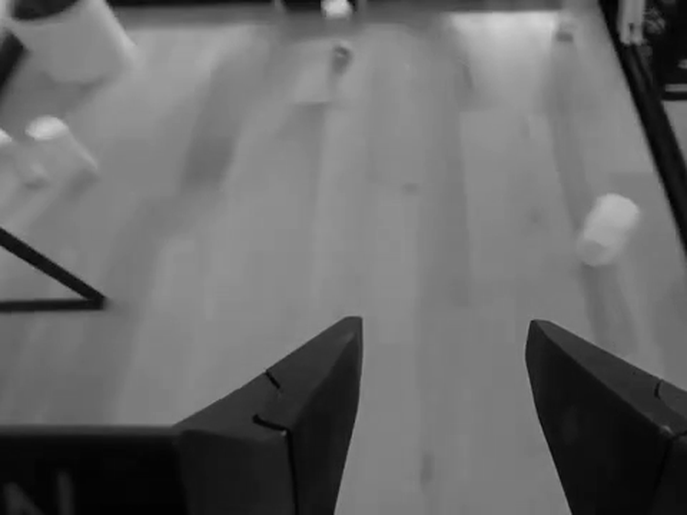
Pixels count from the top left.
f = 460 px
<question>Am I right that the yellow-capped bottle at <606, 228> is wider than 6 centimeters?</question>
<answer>no</answer>
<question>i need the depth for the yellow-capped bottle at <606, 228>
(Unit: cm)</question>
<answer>35.7 centimeters</answer>
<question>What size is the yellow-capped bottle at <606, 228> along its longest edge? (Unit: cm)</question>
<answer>6.6 centimeters</answer>
